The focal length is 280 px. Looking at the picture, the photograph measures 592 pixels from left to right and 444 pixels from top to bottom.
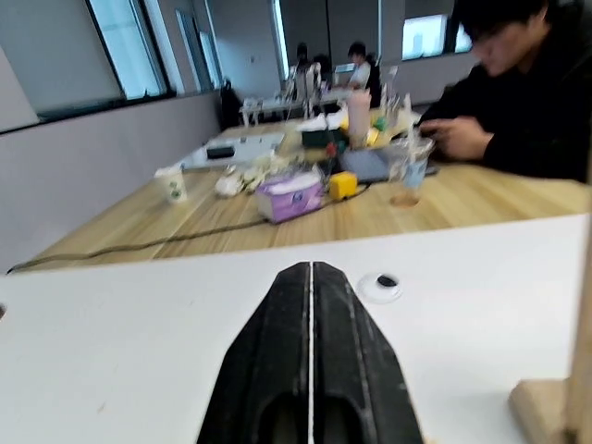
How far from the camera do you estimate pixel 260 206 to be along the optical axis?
0.609 meters

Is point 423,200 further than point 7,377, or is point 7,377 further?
point 423,200

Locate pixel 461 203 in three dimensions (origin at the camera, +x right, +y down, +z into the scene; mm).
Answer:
(315, -76, 561)

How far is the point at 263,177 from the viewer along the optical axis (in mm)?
798

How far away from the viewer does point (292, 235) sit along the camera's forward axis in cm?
54.1

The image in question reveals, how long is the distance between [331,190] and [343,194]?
3.2 cm

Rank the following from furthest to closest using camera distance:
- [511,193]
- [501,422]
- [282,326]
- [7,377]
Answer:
[511,193] → [7,377] → [501,422] → [282,326]

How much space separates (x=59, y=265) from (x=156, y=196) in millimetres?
336

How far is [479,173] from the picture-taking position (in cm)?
67.1

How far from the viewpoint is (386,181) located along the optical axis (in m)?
0.699

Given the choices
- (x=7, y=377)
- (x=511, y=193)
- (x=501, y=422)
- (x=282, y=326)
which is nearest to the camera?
(x=282, y=326)

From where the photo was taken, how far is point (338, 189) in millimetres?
632

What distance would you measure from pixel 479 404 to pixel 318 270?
0.803 feet

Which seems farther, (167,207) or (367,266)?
(167,207)

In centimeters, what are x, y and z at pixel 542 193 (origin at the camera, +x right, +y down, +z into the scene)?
(47.6, -9.7, 55.8)

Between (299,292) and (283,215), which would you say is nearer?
(299,292)

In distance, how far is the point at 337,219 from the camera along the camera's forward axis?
0.570 m

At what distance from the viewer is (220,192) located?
0.754 m

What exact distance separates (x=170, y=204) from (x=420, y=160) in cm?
62.3

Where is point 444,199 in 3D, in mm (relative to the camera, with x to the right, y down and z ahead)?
(296, -90, 588)

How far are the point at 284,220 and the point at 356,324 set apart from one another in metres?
0.537

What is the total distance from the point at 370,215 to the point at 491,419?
391mm

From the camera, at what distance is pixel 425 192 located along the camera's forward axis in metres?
0.624
